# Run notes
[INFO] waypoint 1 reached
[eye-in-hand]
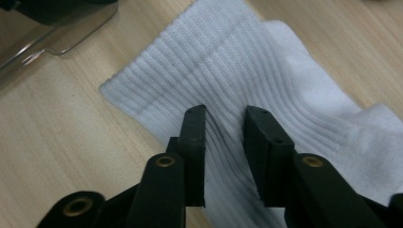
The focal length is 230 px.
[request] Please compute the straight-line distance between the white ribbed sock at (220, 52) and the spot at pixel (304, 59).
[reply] 4.1 centimeters
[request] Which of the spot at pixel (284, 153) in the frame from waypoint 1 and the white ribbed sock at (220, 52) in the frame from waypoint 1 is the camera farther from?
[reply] the white ribbed sock at (220, 52) in the frame from waypoint 1
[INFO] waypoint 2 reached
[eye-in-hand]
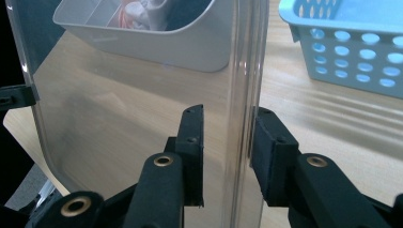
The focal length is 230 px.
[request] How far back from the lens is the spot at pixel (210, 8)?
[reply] 19.8 centimeters
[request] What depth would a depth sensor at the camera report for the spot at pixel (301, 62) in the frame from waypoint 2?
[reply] 22.2 centimeters
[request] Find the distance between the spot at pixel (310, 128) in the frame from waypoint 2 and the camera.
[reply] 19.4 centimeters
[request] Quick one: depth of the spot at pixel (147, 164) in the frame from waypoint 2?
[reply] 7.0 centimeters
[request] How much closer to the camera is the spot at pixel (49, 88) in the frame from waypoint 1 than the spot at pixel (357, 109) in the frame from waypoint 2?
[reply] 6.2 centimeters
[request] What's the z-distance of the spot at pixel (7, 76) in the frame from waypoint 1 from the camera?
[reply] 12.0 centimeters
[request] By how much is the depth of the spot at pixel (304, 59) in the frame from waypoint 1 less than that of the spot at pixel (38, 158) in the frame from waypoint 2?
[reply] 25.5 centimeters
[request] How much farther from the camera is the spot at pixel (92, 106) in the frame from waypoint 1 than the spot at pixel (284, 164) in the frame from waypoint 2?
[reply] 4.4 centimeters
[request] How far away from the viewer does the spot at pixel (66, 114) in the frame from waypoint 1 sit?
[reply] 11.9 centimeters
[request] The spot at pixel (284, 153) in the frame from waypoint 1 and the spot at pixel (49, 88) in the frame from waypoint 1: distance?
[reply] 11.8 centimeters
